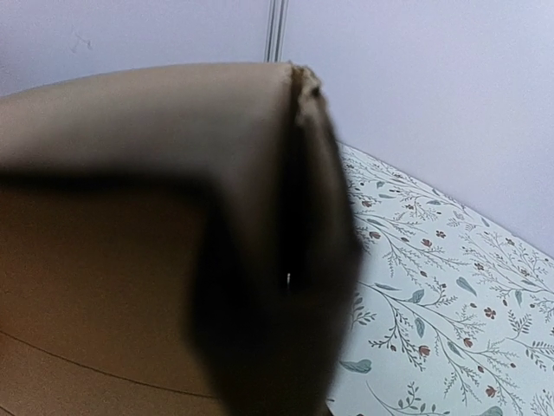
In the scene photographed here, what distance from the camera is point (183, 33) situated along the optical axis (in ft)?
1.709

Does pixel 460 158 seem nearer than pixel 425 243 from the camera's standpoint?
No

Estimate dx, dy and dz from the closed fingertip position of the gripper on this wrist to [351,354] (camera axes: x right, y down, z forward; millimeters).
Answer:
(57, 66, 119)

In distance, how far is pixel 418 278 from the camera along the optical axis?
293mm

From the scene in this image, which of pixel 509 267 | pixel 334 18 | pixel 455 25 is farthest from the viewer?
pixel 334 18

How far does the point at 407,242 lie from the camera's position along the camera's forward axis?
1.143 feet

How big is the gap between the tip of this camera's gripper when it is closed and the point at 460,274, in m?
0.304

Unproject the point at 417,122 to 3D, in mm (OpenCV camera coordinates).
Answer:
(256, -153, 487)

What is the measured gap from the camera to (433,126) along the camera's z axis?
0.466 meters

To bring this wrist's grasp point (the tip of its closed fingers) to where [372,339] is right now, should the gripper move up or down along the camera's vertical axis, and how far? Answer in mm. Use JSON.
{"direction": "down", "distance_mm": 61}

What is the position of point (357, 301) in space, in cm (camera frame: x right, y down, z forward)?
(7.4, 8.9, 26.3)

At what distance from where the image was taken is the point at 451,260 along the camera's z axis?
0.323 m

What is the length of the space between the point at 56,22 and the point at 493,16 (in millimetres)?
726

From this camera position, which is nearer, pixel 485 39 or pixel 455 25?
pixel 485 39

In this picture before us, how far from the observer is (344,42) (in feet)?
1.778

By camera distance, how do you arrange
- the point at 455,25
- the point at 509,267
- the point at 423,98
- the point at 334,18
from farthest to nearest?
1. the point at 334,18
2. the point at 423,98
3. the point at 455,25
4. the point at 509,267

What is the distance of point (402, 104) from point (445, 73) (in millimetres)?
104

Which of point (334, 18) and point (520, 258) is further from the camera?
point (334, 18)

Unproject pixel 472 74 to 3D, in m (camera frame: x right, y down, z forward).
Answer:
(0.319, -0.217, 0.380)

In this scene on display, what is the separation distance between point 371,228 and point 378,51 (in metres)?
0.359

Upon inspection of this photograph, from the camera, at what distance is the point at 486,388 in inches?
6.95

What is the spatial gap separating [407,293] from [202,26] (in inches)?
24.41

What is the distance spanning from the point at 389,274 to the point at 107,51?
58.5 cm

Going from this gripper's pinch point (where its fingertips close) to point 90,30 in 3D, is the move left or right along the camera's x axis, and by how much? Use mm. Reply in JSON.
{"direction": "left", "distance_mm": 341}

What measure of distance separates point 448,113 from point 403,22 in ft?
0.611

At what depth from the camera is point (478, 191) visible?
0.434 meters

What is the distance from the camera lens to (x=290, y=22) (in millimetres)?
624
